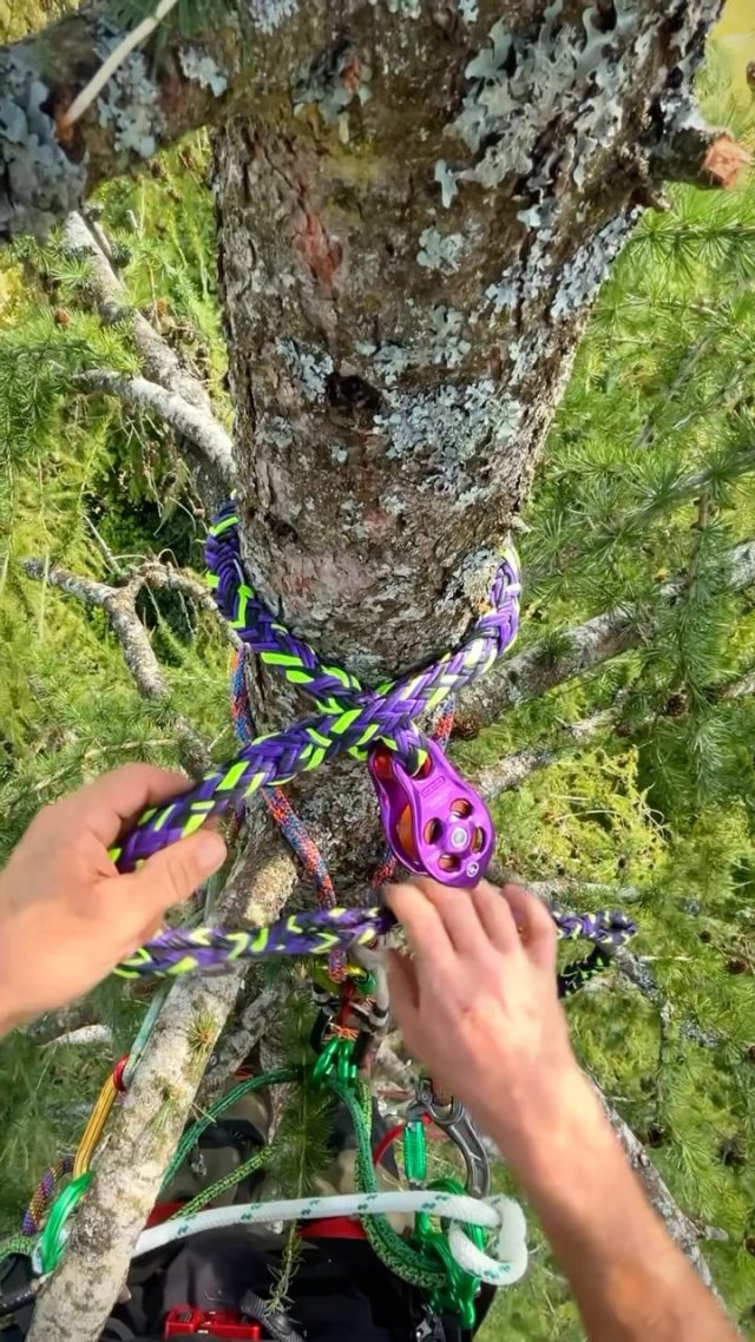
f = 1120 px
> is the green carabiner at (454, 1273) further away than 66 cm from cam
yes
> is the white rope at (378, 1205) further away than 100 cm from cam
no
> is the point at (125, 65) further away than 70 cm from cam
no
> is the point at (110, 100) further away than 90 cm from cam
no
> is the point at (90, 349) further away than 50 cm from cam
yes
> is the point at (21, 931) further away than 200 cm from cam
no
